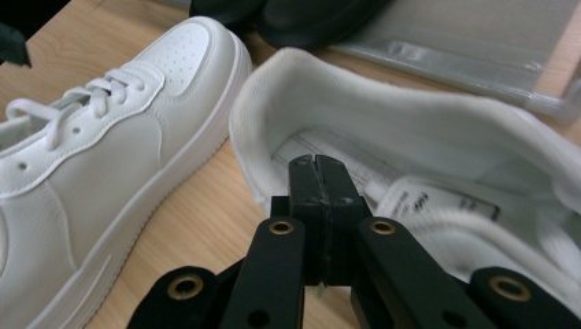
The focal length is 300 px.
(1) checking depth order, the point at column 203, row 140 or the point at column 347, row 277 nearer the camera?
Solution: the point at column 347, row 277
(2) For this image, determine the depth of the point at column 521, row 36. Answer in cm.
Solution: 21.0 cm
(3) what is distance of the point at column 485, row 69 to the camera
Answer in cm.
Solution: 20.6 cm
(4) please estimate depth for the point at column 151, row 198
Answer in cm.
Solution: 21.8 cm
(5) The point at column 93, row 230 to the point at column 203, row 140, how far? Answer in cm.
Solution: 9.3 cm
(6) Give an estimate of the distance between the point at column 521, row 36 and the point at column 347, row 277. Answer in cm.
Solution: 23.3 cm
